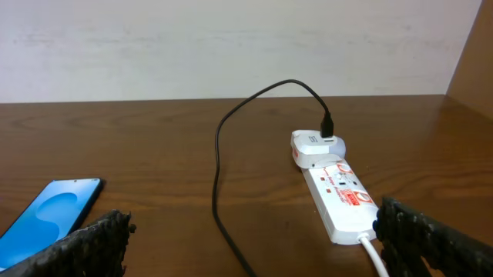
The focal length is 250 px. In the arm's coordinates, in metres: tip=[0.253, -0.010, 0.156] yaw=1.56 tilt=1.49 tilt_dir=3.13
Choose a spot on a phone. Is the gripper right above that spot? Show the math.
Phone: pixel (51, 218)
Where the gripper would land: below the picture
Offset right in the picture ~ -0.230 m
Offset up in the picture ~ 0.144 m
Picture right, in the arm's axes = (cos(yaw), sin(yaw)) = (cos(1.56), sin(1.56)) = (0.011, 1.000)
Picture up, in the arm's axes = (-sin(yaw), cos(yaw)) = (-1.000, 0.011)
Move = offset right * picture right + offset up * picture up = -0.230 * (0.011, 1.000) + 0.144 * (-1.000, 0.011) = (-0.147, -0.228) m
New position = tip + move = (0.253, -0.010) + (-0.147, -0.228) = (0.106, -0.238) m
Distance to move = sqrt((-0.147)**2 + (-0.228)**2) = 0.271 m
Lined up (within 0.02 m)? 0.271 >= 0.02, so no
